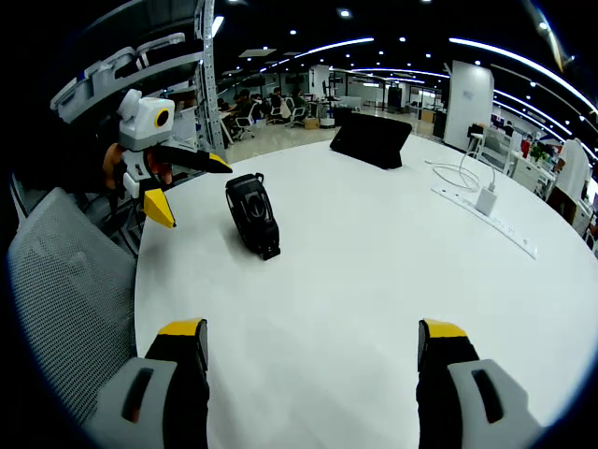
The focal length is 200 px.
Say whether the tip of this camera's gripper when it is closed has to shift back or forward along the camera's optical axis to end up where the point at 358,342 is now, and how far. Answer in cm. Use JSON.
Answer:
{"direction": "forward", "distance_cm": 3.0}

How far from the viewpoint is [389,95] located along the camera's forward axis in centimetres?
469.2

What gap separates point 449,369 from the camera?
43 millimetres

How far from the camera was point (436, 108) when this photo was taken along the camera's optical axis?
386.9 centimetres

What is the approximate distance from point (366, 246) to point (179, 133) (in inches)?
46.60

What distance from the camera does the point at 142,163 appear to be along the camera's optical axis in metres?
0.169

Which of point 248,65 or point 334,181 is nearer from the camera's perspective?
point 334,181

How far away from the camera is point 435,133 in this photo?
4010mm

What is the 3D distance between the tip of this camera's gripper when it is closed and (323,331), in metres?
0.055

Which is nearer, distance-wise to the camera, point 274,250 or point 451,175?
point 274,250

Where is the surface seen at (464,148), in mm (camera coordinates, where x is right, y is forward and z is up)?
(3805, 3338, 1964)

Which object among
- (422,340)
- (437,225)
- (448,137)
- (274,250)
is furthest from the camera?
(448,137)

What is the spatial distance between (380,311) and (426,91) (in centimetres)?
673.7

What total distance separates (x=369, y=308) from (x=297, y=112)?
5130 millimetres

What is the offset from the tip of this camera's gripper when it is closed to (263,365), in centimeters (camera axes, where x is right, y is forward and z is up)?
(-4.2, 1.6, -5.7)

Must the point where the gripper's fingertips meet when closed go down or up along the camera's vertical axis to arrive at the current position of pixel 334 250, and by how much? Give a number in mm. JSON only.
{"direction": "up", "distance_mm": 36}

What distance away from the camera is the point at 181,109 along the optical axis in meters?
0.840

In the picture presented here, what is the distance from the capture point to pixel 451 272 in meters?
0.204

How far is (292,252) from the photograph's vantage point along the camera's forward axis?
0.252 meters

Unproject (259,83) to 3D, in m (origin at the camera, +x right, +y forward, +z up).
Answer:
(-1.494, 4.892, 4.609)

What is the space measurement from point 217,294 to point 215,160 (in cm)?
20.3

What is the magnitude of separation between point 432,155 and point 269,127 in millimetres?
4931

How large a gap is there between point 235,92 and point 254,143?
302.8 centimetres

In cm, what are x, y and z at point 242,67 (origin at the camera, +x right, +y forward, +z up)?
(-203.0, 447.0, 512.4)

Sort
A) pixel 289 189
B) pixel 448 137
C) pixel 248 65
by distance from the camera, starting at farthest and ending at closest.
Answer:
pixel 248 65 → pixel 448 137 → pixel 289 189

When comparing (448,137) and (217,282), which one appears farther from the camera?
(448,137)

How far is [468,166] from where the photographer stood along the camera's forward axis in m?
0.545
